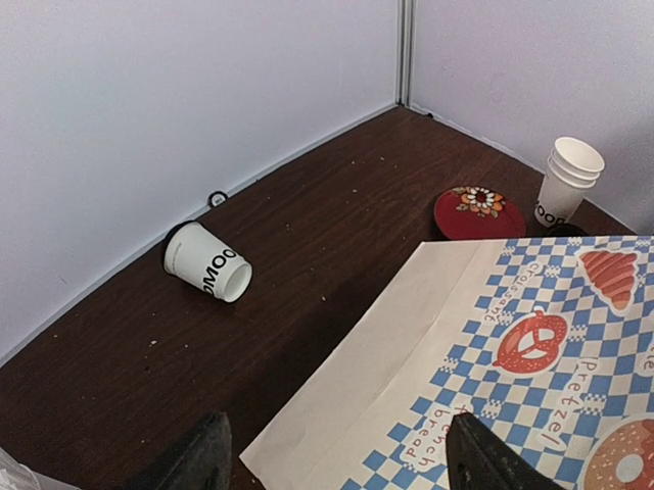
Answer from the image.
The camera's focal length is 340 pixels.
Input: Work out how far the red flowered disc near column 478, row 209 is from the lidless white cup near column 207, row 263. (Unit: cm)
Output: About 43.4 cm.
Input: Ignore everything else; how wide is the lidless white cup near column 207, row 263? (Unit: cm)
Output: About 7.5 cm.
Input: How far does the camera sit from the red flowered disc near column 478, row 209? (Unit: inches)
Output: About 21.4 in.
